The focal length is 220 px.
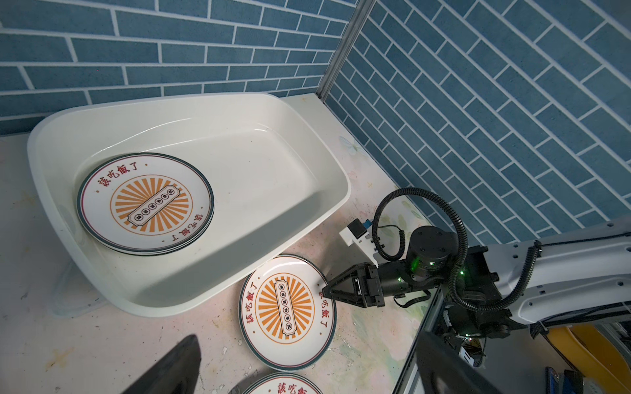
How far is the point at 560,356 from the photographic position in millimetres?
677

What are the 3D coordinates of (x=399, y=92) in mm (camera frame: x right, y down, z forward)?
(299, -371, 715)

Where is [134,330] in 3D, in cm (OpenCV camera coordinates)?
(-23.2, 14.3, 29.7)

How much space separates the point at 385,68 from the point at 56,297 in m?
0.898

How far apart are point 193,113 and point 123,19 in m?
0.147

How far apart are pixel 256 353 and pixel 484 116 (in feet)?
2.506

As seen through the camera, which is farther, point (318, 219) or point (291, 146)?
point (291, 146)

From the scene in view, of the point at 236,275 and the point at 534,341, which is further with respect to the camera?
the point at 534,341

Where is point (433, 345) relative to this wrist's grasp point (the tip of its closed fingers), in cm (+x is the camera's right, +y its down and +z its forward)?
(4.8, -0.6, -1.2)

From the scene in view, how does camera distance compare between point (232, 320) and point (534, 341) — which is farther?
point (534, 341)

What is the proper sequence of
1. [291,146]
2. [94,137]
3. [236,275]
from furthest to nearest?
[291,146] → [94,137] → [236,275]

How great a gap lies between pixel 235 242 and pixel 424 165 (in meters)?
0.664

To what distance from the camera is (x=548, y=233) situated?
1.998 feet

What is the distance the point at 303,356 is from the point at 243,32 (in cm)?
62.8

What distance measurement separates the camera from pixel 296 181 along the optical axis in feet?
1.814

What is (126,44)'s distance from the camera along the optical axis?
37.4 centimetres

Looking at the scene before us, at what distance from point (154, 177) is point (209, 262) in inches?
6.52

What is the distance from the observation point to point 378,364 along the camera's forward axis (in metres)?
0.423

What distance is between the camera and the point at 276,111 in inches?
21.89

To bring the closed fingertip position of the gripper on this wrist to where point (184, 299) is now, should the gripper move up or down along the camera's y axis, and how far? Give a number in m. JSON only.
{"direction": "down", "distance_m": 0.066}

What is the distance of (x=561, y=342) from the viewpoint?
66.1cm

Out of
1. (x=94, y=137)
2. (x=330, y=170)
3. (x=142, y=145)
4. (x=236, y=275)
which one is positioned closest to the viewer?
(x=236, y=275)

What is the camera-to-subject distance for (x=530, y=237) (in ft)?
2.092

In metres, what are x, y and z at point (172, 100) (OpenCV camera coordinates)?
(-0.242, -0.194, 0.397)

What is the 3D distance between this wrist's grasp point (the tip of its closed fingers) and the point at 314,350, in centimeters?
33.2

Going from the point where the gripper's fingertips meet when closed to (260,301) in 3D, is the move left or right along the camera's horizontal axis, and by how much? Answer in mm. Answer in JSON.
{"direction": "left", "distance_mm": 80}

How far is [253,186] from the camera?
1.607 feet
